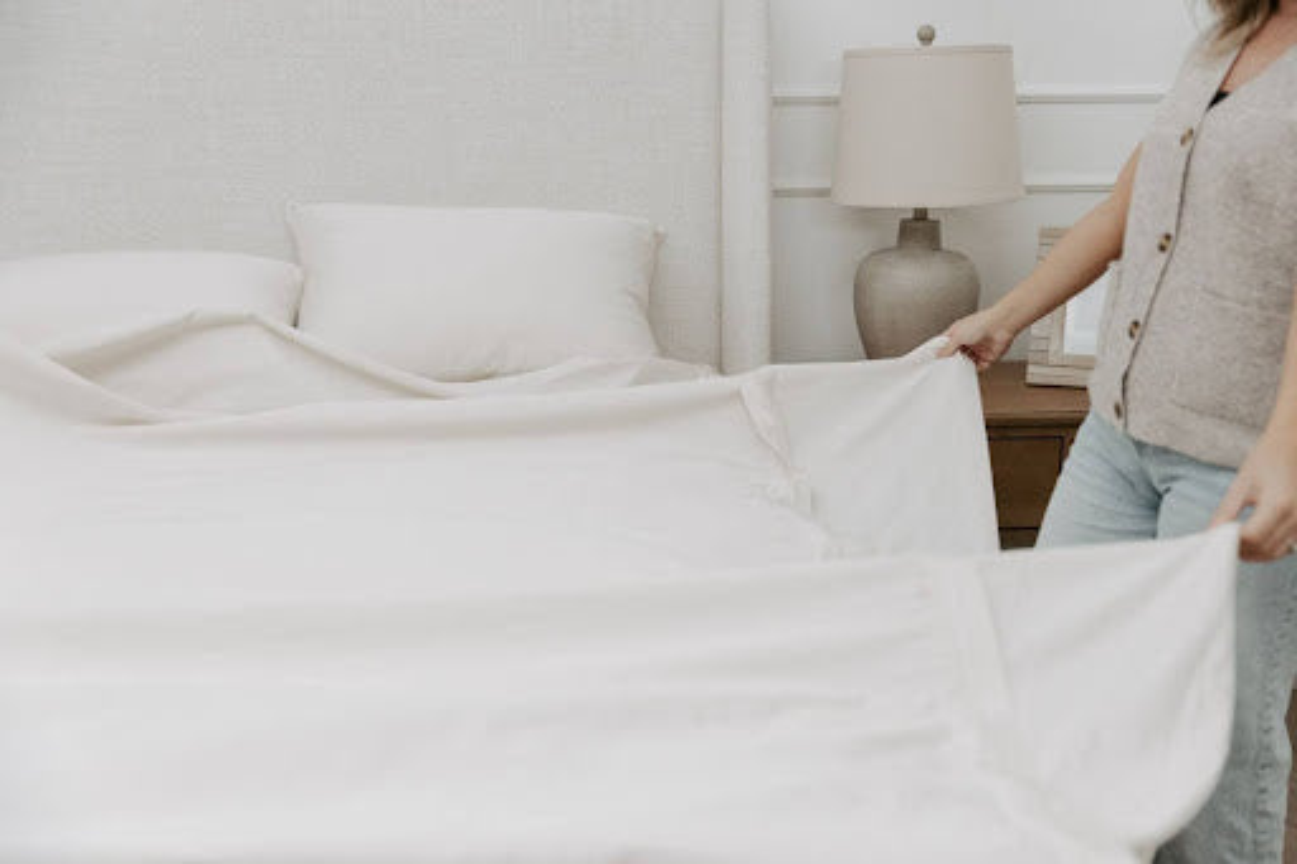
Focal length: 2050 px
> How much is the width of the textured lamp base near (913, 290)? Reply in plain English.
The span of the textured lamp base near (913, 290) from edge to edge is 21 cm.
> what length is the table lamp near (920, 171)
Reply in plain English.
Lengthwise, the table lamp near (920, 171) comes in at around 60 cm.
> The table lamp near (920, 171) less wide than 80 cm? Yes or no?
Yes
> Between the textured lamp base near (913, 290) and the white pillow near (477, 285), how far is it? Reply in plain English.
Between the white pillow near (477, 285) and the textured lamp base near (913, 290), the distance is 85 cm.
